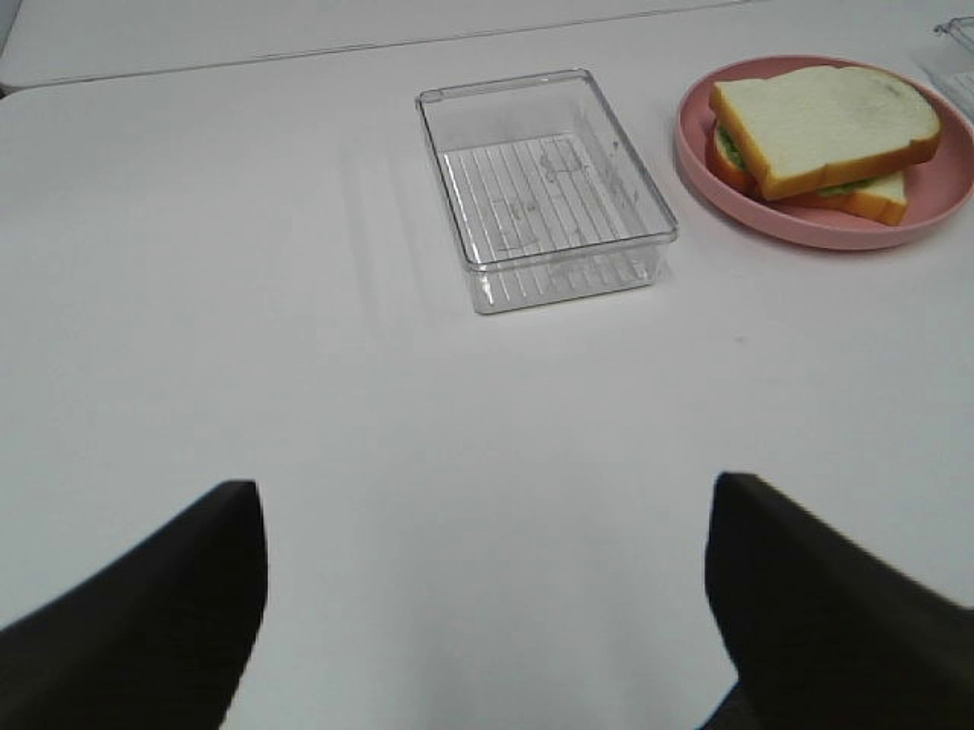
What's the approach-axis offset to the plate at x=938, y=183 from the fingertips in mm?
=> 353 mm
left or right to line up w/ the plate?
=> Right
